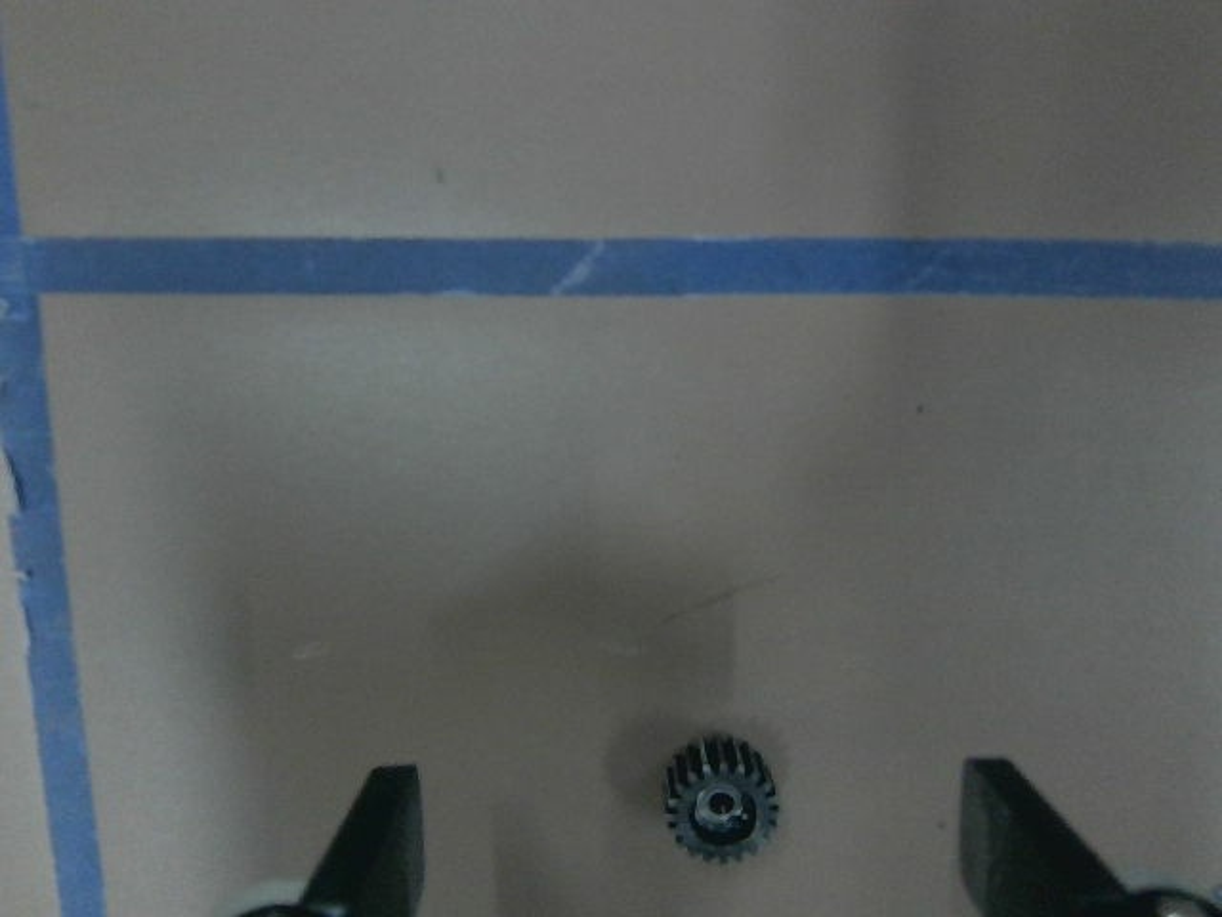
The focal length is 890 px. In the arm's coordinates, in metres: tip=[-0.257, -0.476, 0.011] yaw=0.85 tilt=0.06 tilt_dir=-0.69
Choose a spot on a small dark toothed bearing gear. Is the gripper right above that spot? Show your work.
Small dark toothed bearing gear: pixel (722, 807)
Going straight down, the gripper lands at: (678, 736)
Error right in the picture ~ 0.009 m
Error up in the picture ~ -0.013 m
Picture right, in the arm's axes = (cos(yaw), sin(yaw)) = (cos(0.85), sin(0.85)) = (0.660, 0.751)
Picture up, in the arm's axes = (-sin(yaw), cos(yaw)) = (-0.751, 0.660)
Move = error right * picture right + error up * picture up = 0.009 * (0.660, 0.751) + (-0.013) * (-0.751, 0.660) = (0.016, -0.002) m
Goal = tip + move = (-0.257, -0.476) + (0.016, -0.002) = (-0.241, -0.478) m
Distance to move = sqrt(0.016**2 + (-0.002)**2) = 0.016 m
Lined up (within 0.02 m)? 0.016 < 0.02, so yes
